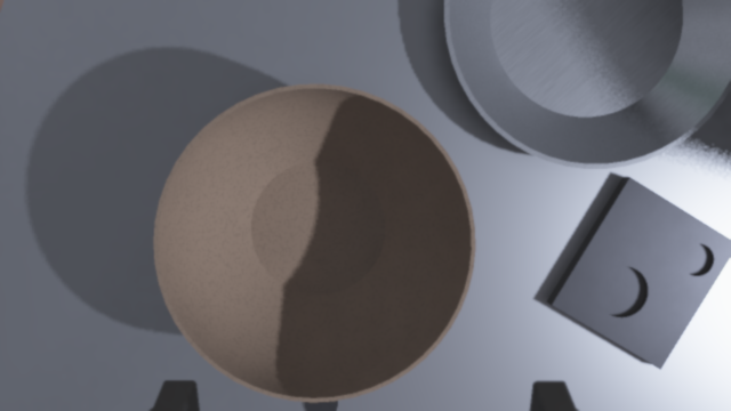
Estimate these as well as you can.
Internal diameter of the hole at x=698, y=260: 23 millimetres
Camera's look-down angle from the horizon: 84°
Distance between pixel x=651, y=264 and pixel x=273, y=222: 267 millimetres
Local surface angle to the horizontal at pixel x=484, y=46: 35°
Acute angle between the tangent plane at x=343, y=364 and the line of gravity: 21°
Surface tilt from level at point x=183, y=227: 69°
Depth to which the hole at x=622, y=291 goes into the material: 5 millimetres
